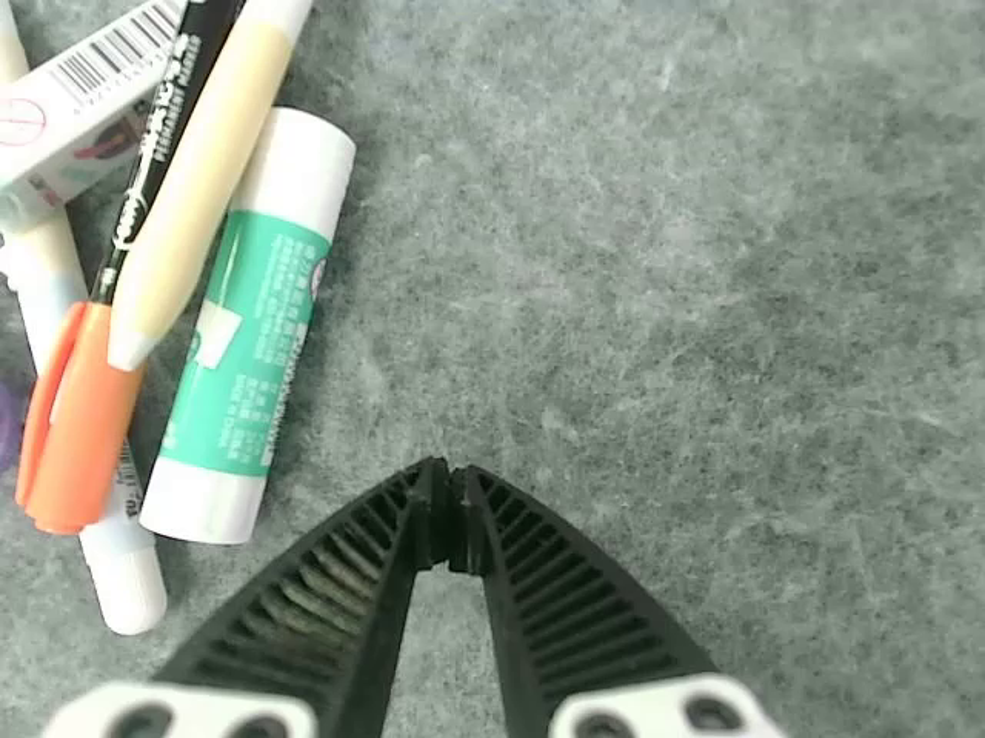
What is the length of the glue stick at its widest or tallest, whichever is longer, in inches? Answer in JSON. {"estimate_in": 3.2}
Tell me how far into the scene the glue stick sits, measured from the camera. Measure in inches. Answer in JSON. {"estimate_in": 4.9}
